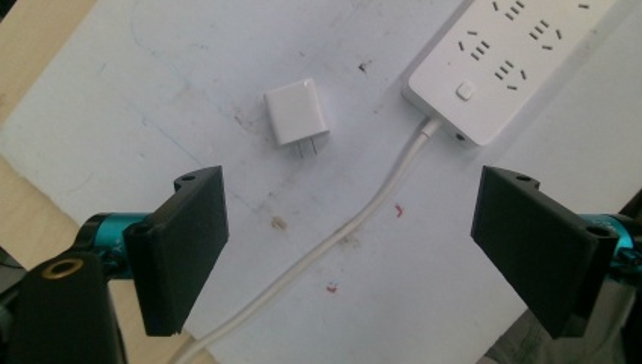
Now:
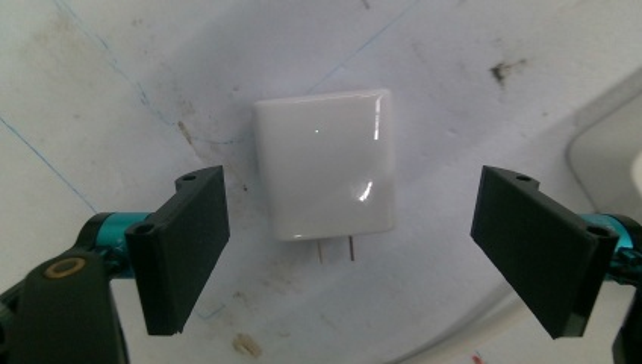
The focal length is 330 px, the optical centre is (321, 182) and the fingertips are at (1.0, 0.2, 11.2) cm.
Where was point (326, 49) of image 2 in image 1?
[290, 74]
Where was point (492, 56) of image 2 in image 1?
[357, 62]
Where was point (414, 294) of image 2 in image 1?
[354, 175]
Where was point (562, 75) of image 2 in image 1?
[388, 62]
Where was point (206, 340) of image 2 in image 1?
[258, 224]
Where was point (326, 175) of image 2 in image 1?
[294, 113]
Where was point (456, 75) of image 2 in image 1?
[345, 72]
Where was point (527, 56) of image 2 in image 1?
[371, 59]
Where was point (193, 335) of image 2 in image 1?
[251, 224]
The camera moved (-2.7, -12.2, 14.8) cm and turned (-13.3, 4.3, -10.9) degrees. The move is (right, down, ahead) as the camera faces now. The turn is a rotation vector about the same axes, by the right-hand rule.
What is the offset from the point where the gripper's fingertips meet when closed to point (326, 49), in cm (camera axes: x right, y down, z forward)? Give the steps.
Same point in image 1: (290, 74)
Lens distortion: small
With the camera's turn undone = (290, 74) rotated by (13.3, -4.3, 10.9) degrees = (291, -28)
Disparity in y = -28 - 49 = -77 px
Pixels from centre = -28 - 182 = -210 px
Depth = (focal length × move down - pixels from centre × move ahead) / disparity = (330 × (-12.2) - (-210) × 14.8) / (-77) = (-4026 - (-3108)) / (-77) = -918 / (-77) = 11.9 cm
Right of the camera = (x - centre x) × depth / focal length = (326 - 321) × 11.9 / 330 = 0.2 cm
Down from the camera = (y - centre y) × depth / focal length = (49 - 182) × 11.9 / 330 = -4.8 cm
Offset = (right, down, depth) - fingertips = (0.2, -4.8, 11.9) - (1.0, 0.2, 11.2) = (-0.8, -5.0, 0.7) cm
Is that point where the fingertips would close? no
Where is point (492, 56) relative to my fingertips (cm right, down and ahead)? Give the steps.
Same point in image 1: (357, 62)
Lens distortion: small
With the camera's turn undone = (357, 62) rotated by (13.3, -4.3, 10.9) degrees = (367, -24)
Disparity in x = 367 - 492 = -125 px
Pixels from centre = 367 - 321 = 46 px
Depth = (focal length × move right - pixels from centre × move ahead) / disparity = (330 × (-2.7) - 46 × 14.8) / (-125) = (-891 - 680.8) / (-125) = -1571.8 / (-125) = 12.6 cm
Right of the camera = (x - centre x) × depth / focal length = (492 - 321) × 12.6 / 330 = 6.5 cm
Down from the camera = (y - centre y) × depth / focal length = (56 - 182) × 12.6 / 330 = -4.8 cm
Offset = (right, down, depth) - fingertips = (6.5, -4.8, 12.6) - (1.0, 0.2, 11.2) = (5.5, -5.0, 1.4) cm
Is that point where the fingertips would close? no
